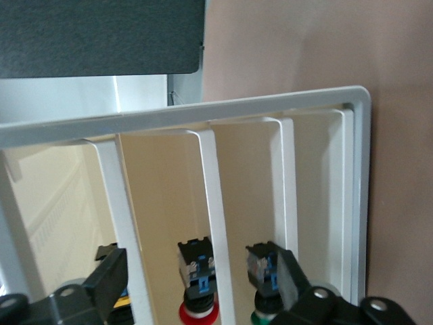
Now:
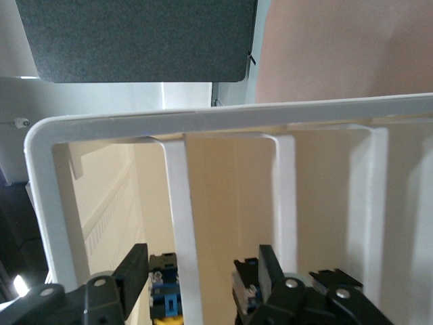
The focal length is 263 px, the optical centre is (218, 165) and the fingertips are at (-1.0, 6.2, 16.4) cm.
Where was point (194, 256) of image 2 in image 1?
[135, 241]
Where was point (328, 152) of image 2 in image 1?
[253, 142]
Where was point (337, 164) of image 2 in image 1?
[261, 151]
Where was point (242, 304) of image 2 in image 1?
[186, 279]
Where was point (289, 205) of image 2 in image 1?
[215, 190]
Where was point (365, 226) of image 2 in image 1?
[283, 202]
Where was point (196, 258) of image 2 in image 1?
[137, 243]
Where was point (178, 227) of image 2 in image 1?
[118, 218]
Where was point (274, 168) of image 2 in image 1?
[200, 159]
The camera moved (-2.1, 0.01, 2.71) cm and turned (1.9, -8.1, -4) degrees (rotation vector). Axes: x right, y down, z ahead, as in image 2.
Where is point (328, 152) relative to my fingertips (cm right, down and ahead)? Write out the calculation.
Match in image 1: (253, 142)
Lens distortion: small
With the camera's turn undone = (253, 142) rotated by (-1.9, 8.1, 4) degrees = (293, 154)
Shift in x = 293 - 328 = -35 px
Pixels from centre = 293 - 218 = 75 px
Depth = (focal length * move right - pixels from centre * move ahead) / shift = (263 * (-2.1) - 75 * 2.71) / (-35) = (-552.3 - 203.25) / (-35) = -755.55 / (-35) = 21.6 cm
Right of the camera = (x - centre x) * depth / focal length = (328 - 218) * 21.6 / 263 = 9.0 cm
Down from the camera = (y - centre y) * depth / focal length = (152 - 165) * 21.6 / 263 = -1.1 cm
From the fingertips = (right, down, depth) - fingertips = (9.0, -1.1, 21.6) - (-1.0, 6.2, 16.4) = (10.0, -7.3, 5.2) cm
Between the fingers? no
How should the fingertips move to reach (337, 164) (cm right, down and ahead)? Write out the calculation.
Match in image 1: (261, 151)
Lens distortion: small
With the camera's turn undone = (261, 151) rotated by (-1.9, 8.1, 4) degrees = (301, 164)
Shift in x = 301 - 337 = -36 px
Pixels from centre = 301 - 218 = 83 px
Depth = (focal length * move right - pixels from centre * move ahead) / shift = (263 * (-2.1) - 83 * 2.71) / (-36) = (-552.3 - 224.93) / (-36) = -777.23 / (-36) = 21.6 cm
Right of the camera = (x - centre x) * depth / focal length = (337 - 218) * 21.6 / 263 = 9.8 cm
Down from the camera = (y - centre y) * depth / focal length = (164 - 165) * 21.6 / 263 = -0.1 cm
From the fingertips = (right, down, depth) - fingertips = (9.8, -0.1, 21.6) - (-1.0, 6.2, 16.4) = (10.8, -6.3, 5.2) cm
Between the fingers? no
